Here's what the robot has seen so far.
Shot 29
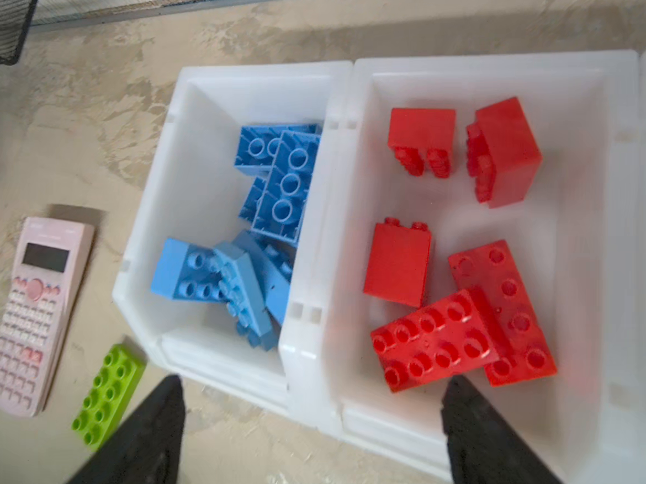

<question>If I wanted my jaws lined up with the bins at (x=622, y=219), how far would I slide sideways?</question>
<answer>It comes to 11.4 cm right.</answer>
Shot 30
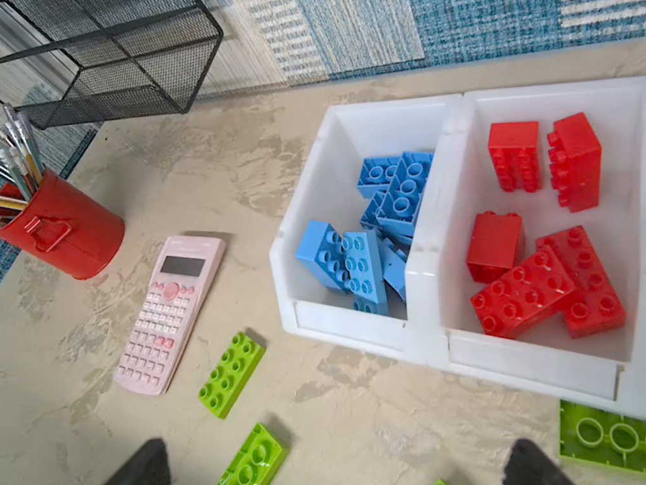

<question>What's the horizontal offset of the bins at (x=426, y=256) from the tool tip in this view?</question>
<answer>I'd say 5.7 cm right.</answer>
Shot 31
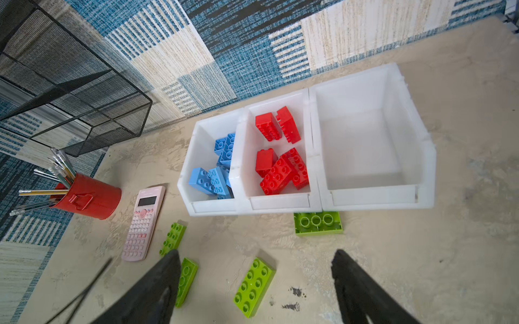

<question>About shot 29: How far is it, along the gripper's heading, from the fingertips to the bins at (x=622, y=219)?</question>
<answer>Close to 5.5 cm.</answer>
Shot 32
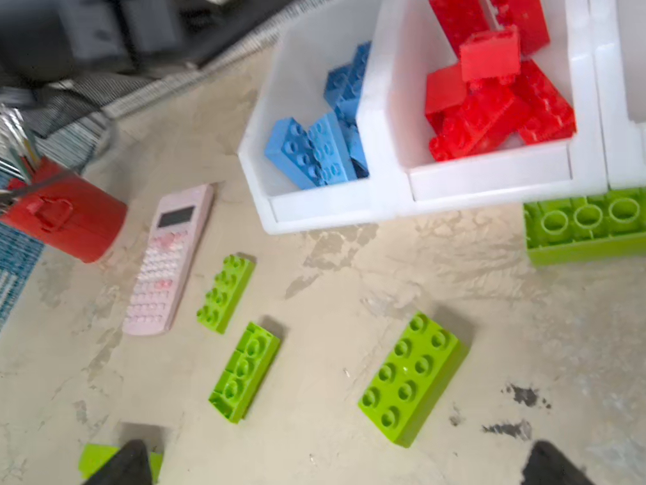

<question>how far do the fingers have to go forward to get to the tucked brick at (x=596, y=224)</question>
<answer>13.4 cm along the approach axis.</answer>
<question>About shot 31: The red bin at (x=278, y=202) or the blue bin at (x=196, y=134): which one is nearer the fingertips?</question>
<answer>It's the red bin that's closer.</answer>
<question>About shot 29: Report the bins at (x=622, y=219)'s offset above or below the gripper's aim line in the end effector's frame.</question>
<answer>Moving 1.8 cm up aligns it.</answer>
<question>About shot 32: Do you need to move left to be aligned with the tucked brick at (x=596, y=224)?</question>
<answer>no</answer>
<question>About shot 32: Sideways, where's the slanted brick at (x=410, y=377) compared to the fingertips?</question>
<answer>4.2 cm right to line up with the slanted brick at (x=410, y=377).</answer>
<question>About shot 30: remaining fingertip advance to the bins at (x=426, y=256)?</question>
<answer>16.9 cm.</answer>
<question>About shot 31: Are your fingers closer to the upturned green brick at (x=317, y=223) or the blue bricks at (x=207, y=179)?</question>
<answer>Looks like the upturned green brick.</answer>
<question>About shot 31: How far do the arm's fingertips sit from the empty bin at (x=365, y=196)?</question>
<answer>19.3 cm from the fingertips.</answer>
